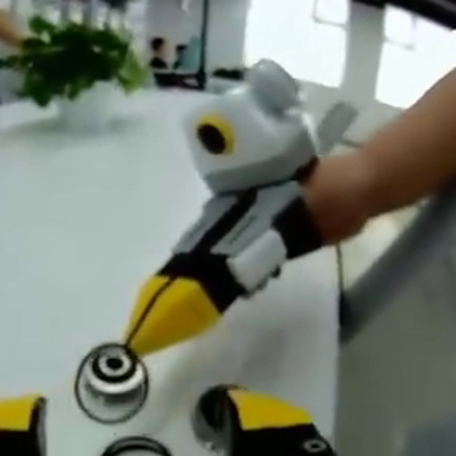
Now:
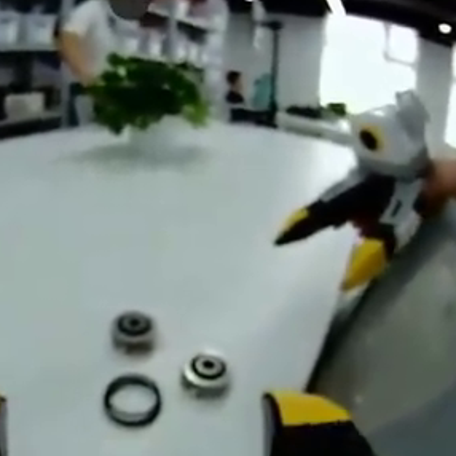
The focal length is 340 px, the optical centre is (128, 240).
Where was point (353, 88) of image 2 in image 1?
[280, 48]
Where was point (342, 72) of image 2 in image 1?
[268, 34]
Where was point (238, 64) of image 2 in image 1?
[161, 30]
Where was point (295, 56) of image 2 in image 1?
[222, 19]
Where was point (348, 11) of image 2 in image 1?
out of view
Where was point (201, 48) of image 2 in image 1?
[123, 16]
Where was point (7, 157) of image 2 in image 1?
out of view
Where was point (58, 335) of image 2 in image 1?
[11, 390]
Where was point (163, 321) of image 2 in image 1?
hidden
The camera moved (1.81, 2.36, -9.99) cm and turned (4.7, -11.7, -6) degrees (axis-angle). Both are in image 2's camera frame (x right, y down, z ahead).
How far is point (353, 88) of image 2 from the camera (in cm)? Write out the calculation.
In image 1: (280, 48)
Lens distortion: too large to triangulate
Estimated depth ≈ 364.1 cm
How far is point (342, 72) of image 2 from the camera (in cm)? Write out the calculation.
In image 1: (268, 34)
Lens distortion: too large to triangulate
Estimated depth ≈ 366.5 cm
